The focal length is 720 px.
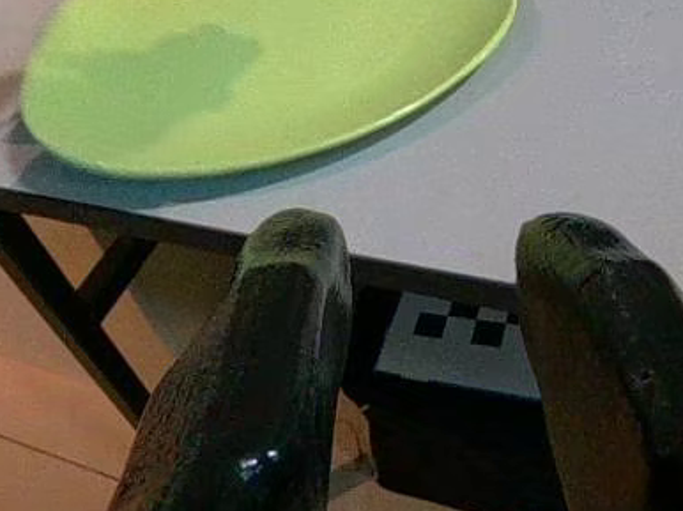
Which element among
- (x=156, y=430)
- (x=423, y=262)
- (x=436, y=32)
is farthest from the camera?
(x=436, y=32)

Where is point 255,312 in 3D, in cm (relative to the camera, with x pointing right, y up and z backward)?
(-0.8, -0.5, -7.2)

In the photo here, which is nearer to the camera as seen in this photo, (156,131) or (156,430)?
(156,430)

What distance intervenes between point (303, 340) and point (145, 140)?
9.91 inches

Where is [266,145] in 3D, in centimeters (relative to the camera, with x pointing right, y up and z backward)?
(-2.9, 4.3, -28.3)

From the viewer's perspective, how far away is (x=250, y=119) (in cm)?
30.1

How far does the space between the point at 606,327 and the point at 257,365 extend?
0.107 ft

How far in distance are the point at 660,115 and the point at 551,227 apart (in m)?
0.197

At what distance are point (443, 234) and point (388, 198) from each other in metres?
0.027

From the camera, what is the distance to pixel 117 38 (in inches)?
14.18

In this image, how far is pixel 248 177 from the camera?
0.940ft

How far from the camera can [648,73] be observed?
0.908 feet

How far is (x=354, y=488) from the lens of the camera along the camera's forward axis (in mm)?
938

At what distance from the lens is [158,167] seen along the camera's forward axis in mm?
284

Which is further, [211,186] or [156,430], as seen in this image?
[211,186]

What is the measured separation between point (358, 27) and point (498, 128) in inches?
3.78

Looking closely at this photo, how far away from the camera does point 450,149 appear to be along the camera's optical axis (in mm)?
272

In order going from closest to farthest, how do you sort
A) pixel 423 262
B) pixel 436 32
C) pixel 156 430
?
1. pixel 156 430
2. pixel 423 262
3. pixel 436 32

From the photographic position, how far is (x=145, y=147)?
0.977 ft

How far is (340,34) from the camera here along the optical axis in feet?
1.085

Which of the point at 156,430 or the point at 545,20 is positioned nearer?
the point at 156,430

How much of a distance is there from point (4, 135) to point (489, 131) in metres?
0.225

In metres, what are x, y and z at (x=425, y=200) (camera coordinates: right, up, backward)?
(0.031, 0.020, -0.259)
